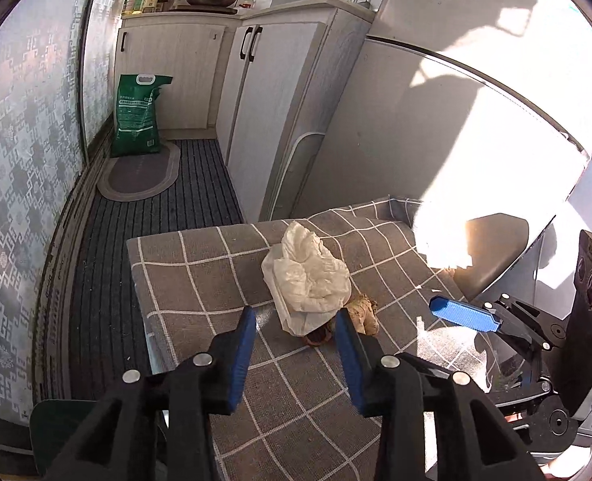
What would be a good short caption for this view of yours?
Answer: Robot gripper over a checked tablecloth in a sunlit kitchen.
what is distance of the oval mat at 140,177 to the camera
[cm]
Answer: Depth: 88.6 centimetres.
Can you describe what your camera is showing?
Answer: A crumpled, pale piece of paper or tissue and a small brownish item lie on a checked cloth in a kitchen, with black gripper fingers in front and pale cabinets, a fridge and a green bag beyond.
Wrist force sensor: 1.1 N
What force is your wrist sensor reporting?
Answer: Your wrist force sensor reads 1.1 N.
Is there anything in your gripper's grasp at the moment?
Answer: No, your gripper's fingers are open with nothing held between them.
